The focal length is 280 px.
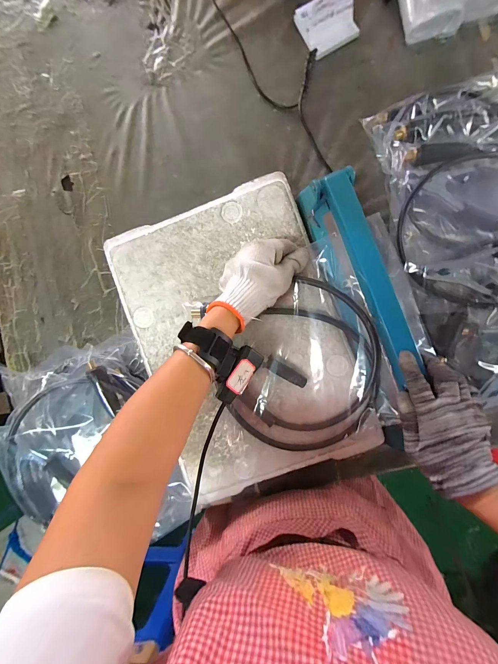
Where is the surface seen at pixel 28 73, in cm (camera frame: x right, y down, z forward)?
(-37.6, -44.2, 47.7)

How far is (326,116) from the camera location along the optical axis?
435mm

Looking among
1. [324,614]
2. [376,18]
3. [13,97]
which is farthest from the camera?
[13,97]

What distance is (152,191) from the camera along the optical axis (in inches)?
18.51

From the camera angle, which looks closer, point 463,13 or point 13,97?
point 463,13

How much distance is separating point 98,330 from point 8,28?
1.743ft

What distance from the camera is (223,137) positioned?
453mm

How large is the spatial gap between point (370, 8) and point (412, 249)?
0.383m

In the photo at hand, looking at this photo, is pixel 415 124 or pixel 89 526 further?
pixel 415 124

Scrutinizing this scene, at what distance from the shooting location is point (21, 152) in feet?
1.572

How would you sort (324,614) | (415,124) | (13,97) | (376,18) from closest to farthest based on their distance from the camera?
(324,614) < (415,124) < (376,18) < (13,97)

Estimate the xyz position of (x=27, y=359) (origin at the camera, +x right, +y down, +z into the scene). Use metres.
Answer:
(-0.381, 0.046, 0.494)

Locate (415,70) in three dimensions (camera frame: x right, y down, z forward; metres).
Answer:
(0.260, -0.409, 0.428)

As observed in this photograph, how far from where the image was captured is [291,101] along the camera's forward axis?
0.443 m

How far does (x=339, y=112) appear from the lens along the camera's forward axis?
1.422 ft

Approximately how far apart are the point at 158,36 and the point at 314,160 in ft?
1.084

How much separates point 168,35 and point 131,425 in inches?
23.83

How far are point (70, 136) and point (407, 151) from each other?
535 millimetres

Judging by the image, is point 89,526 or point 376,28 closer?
point 89,526

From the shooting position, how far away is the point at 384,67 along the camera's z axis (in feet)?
1.414

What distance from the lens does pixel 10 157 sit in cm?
48.6

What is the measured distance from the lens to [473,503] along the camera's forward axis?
0.274 meters

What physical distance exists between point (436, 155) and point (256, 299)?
32.1cm
